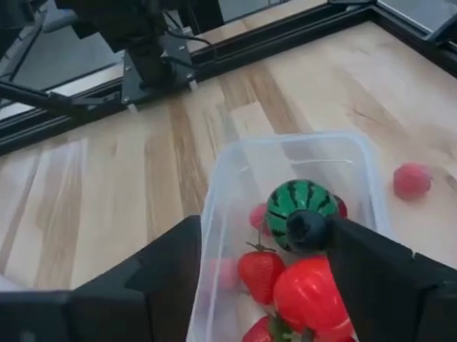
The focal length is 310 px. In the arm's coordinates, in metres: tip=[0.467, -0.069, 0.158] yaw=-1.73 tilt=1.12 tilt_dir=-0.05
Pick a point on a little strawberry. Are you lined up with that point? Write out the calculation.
Little strawberry: pixel (258, 272)
Where the gripper would land, going straight down: below the picture
Gap right in the picture ≈ -0.024 m
Gap up in the picture ≈ 0.046 m
Picture right, in the arm's axes = (cos(yaw), sin(yaw)) = (cos(-1.73), sin(-1.73)) = (-0.159, -0.987)
Picture up, in the arm's axes = (-sin(yaw), cos(yaw)) = (0.987, -0.159)
Move = gap right × picture right + gap up × picture up = -0.024 × (-0.159, -0.987) + 0.046 × (0.987, -0.159) = (0.049, 0.016) m
New position = tip + move = (0.467, -0.069) + (0.049, 0.016) = (0.516, -0.053) m
Length of the move = √(0.049² + 0.016²) = 0.052 m
Lined up (within 0.02 m)? 0.052 ≥ 0.02, so no
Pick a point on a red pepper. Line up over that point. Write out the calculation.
Red pepper: pixel (307, 294)
Where the gripper would land, going straight down: below the picture
Gap right in the picture ≈ 0.011 m
Gap up in the picture ≈ 0.018 m
Picture right, in the arm's axes = (cos(yaw), sin(yaw)) = (cos(-1.73), sin(-1.73)) = (-0.159, -0.987)
Picture up, in the arm's axes = (-sin(yaw), cos(yaw)) = (0.987, -0.159)
Move = gap right × picture right + gap up × picture up = 0.011 × (-0.159, -0.987) + 0.018 × (0.987, -0.159) = (0.016, -0.014) m
New position = tip + move = (0.467, -0.069) + (0.016, -0.014) = (0.483, -0.083) m
Length of the move = √(0.016² + (-0.014)²) = 0.021 m
Already lined up (within 0.02 m)? 0.021 ≥ 0.02, so no
